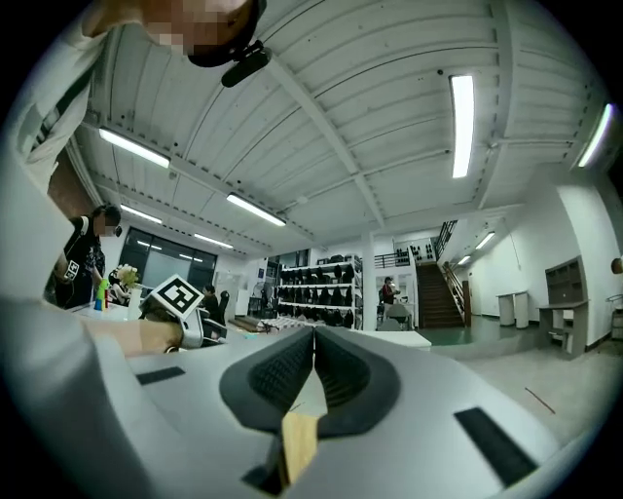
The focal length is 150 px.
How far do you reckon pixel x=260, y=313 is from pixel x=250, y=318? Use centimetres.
48.9 centimetres
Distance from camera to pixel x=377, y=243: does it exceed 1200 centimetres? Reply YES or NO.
NO
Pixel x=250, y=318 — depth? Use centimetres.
517.5 centimetres
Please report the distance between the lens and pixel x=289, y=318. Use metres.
3.291 metres
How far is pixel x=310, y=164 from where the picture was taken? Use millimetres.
1909 millimetres
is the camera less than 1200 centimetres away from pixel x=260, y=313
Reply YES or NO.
YES
